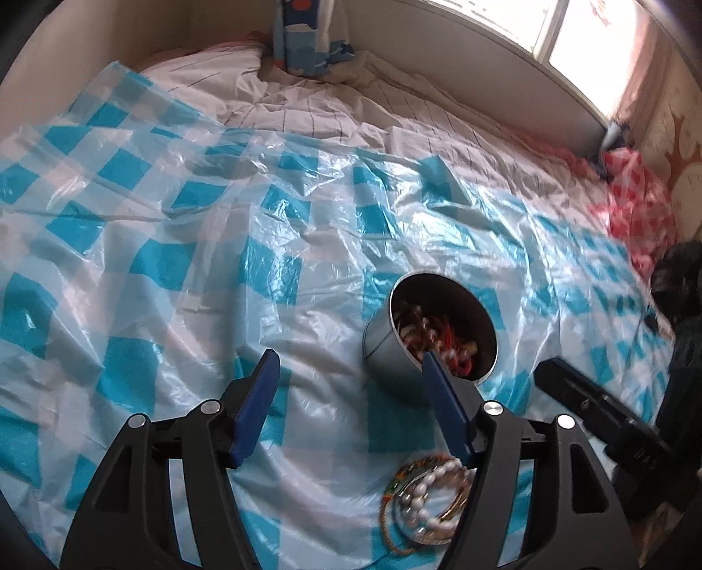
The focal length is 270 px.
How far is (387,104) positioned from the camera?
2.182ft

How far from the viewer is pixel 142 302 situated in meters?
0.161

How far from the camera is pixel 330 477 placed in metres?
0.136

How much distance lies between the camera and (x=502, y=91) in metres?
0.708

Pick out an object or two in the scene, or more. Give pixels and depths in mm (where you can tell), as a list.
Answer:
- blue-checked plastic sheet (175, 262): 203 mm
- round metal tin (386, 350): 174 mm
- red checked bag (635, 210)

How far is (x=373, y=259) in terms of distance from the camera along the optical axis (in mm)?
263

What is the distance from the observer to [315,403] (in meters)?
0.165

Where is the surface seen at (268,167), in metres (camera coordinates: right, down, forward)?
(-0.106, -0.157, 0.324)

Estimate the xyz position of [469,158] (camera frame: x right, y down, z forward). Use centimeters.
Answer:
(26.5, -28.0, 50.5)

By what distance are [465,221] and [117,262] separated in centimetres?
43.4

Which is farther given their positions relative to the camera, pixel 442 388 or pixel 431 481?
pixel 431 481

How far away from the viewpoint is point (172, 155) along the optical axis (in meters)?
0.270

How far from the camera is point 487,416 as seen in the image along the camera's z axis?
0.224 ft

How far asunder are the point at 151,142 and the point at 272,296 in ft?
0.957

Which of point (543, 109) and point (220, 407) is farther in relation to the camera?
point (543, 109)

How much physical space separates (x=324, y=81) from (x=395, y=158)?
1.608 ft

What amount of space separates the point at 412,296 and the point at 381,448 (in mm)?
117

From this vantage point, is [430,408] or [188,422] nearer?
[188,422]
